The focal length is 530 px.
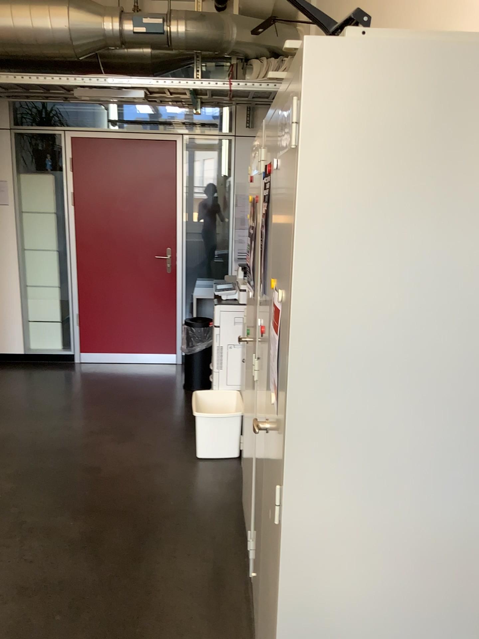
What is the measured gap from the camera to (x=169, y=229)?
4.94m

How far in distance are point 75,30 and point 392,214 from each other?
3.21m

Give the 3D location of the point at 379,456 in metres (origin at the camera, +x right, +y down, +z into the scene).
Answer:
(0.30, 0.31, 1.12)

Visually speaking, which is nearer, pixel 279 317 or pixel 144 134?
pixel 279 317

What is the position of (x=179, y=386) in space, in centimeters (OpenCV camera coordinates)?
(-50, 63, 452)

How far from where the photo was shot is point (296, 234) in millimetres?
1024

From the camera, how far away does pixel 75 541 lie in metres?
2.51

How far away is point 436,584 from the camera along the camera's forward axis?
46.8 inches

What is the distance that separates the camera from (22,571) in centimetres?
230

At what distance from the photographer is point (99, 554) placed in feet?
7.96

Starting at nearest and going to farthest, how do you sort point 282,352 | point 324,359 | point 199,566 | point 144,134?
point 324,359 < point 282,352 < point 199,566 < point 144,134

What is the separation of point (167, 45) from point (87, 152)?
1.46 m

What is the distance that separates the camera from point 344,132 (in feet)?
3.22

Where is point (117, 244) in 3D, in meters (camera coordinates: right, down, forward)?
(-1.13, -0.63, 4.94)

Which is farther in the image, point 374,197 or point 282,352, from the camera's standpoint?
point 282,352

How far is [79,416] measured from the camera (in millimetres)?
3912

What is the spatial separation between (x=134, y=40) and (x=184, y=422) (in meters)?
2.67

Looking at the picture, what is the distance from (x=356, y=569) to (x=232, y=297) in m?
2.20

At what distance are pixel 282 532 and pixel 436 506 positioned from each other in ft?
1.11

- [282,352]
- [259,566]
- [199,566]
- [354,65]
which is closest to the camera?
[354,65]

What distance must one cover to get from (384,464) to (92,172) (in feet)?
14.3

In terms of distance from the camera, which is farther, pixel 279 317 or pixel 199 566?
pixel 199 566

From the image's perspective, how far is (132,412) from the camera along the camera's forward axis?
403 cm
